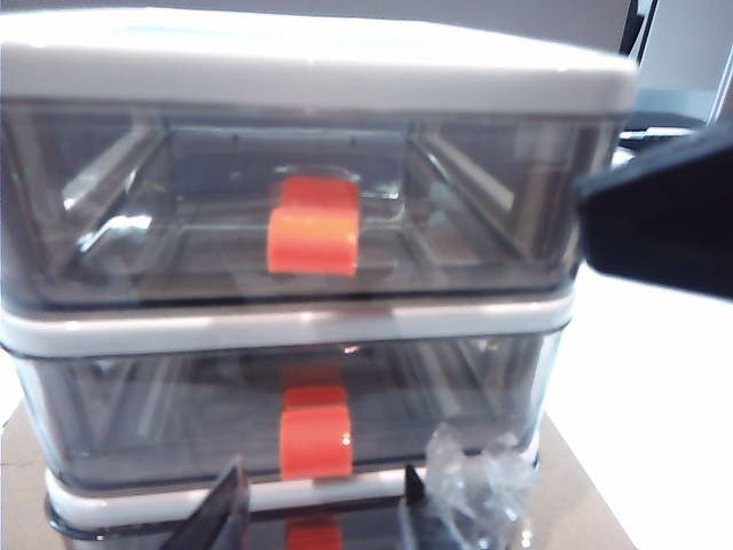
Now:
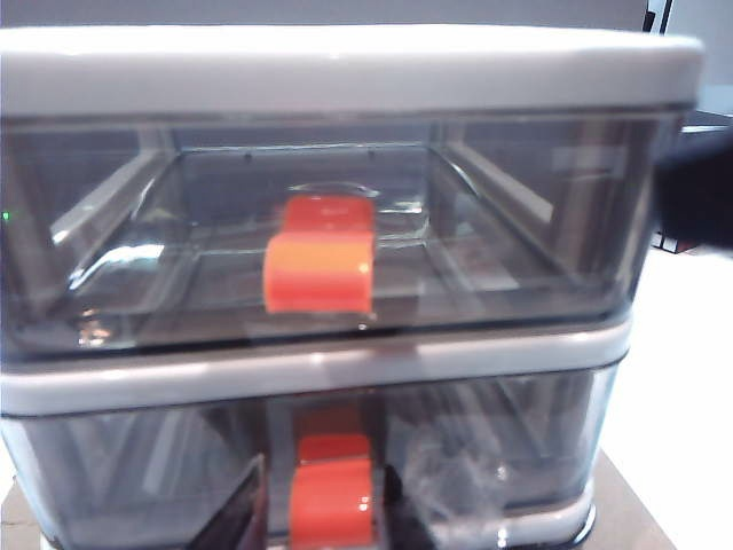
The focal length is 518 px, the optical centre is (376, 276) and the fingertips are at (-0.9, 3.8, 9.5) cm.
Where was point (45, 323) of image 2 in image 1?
[54, 274]
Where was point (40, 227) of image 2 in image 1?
[47, 194]
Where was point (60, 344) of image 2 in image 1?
[69, 296]
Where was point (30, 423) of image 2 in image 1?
[41, 364]
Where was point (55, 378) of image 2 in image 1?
[63, 321]
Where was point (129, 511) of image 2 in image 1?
[128, 452]
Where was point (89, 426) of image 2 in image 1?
[93, 370]
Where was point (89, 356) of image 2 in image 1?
[97, 308]
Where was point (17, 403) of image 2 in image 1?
[29, 343]
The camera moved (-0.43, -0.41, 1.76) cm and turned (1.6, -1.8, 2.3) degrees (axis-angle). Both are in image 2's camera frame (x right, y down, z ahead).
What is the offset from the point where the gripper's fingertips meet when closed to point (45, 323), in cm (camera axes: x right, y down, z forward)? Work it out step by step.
Match in image 1: (54, 274)
Lens distortion: small
Without the rotation = (54, 274) rotated by (-1.6, 1.8, -2.3) degrees = (76, 301)
Shift in x = 76 − 45 = 31 px
Pixels from centre = 76 − 376 = -300 px
Depth = (focal length × move right − pixels from centre × move ahead) ÷ shift = (518 × (-0.43) − (-300) × 1.76) ÷ 31 = (-222.74 − (-528)) ÷ 31 = 305.26 ÷ 31 = 9.8 cm
Right of the camera = (x − centre x) × depth ÷ focal length = (45 − 376) × 9.8 ÷ 518 = -6.3 cm
Down from the camera = (y − centre y) × depth ÷ focal length = (323 − 276) × 9.8 ÷ 518 = 0.9 cm
From the fingertips = (right, down, depth) − fingertips = (-6.3, 0.9, 9.8) − (-0.9, 3.8, 9.5) = (-5.4, -2.9, 0.3) cm
Between the fingers? no
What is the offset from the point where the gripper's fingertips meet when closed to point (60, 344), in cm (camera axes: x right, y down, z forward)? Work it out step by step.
Match in image 1: (69, 296)
Lens distortion: small
Without the rotation = (69, 296) rotated by (-1.6, 1.8, -2.3) degrees = (91, 322)
Shift in x = 91 − 60 = 31 px
Pixels from centre = 91 − 376 = -285 px
Depth = (focal length × move right − pixels from centre × move ahead) ÷ shift = (518 × (-0.43) − (-285) × 1.76) ÷ 31 = (-222.74 − (-501.6)) ÷ 31 = 278.86 ÷ 31 = 9.0 cm
Right of the camera = (x − centre x) × depth ÷ focal length = (60 − 376) × 9.0 ÷ 518 = -5.5 cm
Down from the camera = (y − centre y) × depth ÷ focal length = (344 − 276) × 9.0 ÷ 518 = 1.2 cm
From the fingertips = (right, down, depth) − fingertips = (-5.5, 1.2, 9.0) − (-0.9, 3.8, 9.5) = (-4.6, -2.6, -0.5) cm
Between the fingers? no
